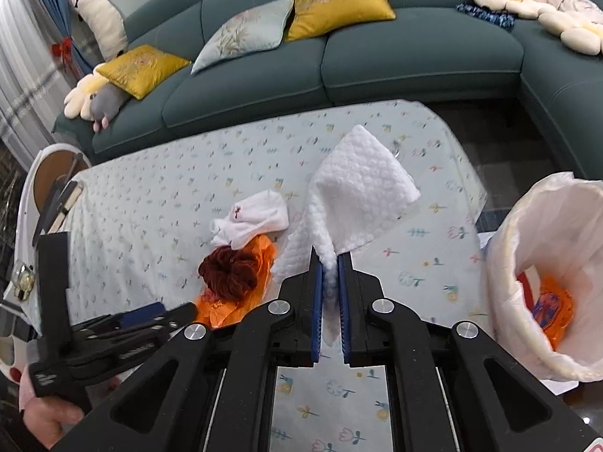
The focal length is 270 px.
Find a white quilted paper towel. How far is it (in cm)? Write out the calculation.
Location: (360, 191)
Edge pixels: (307, 194), (369, 241)
Size in the image = √((369 - 307)² + (241 - 194)²) = 78 px
True size ≈ 3.2 cm
Depth = focal length × true size / size in the image = 270 × 3.2 / 78 = 11.1 cm
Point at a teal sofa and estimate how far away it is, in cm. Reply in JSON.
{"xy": [373, 68], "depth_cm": 77.3}
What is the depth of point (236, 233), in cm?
31.7
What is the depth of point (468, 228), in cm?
28.1
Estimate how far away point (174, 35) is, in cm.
123.3
